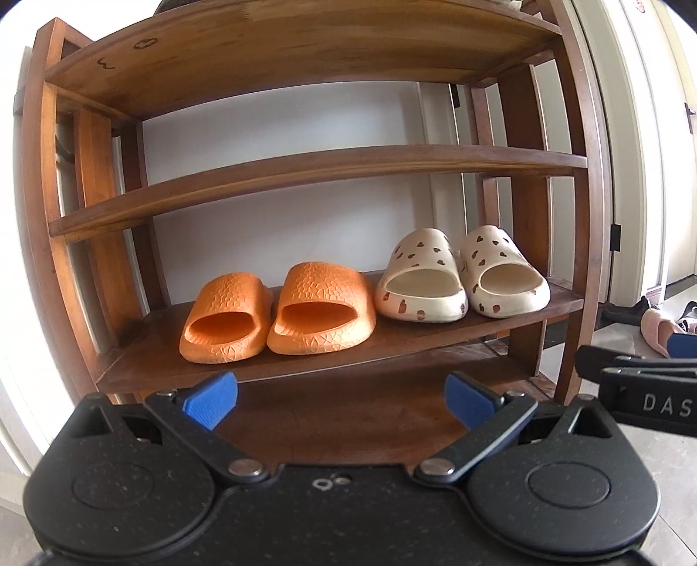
Seen from the camera, the spot at [502, 222] lies at a depth of 23.6 in.
Of the spot at [153, 233] and the spot at [491, 67], the camera is farther from the spot at [153, 233].
Seen from the camera, the spot at [172, 233] lies at a depth of 20.4 in.
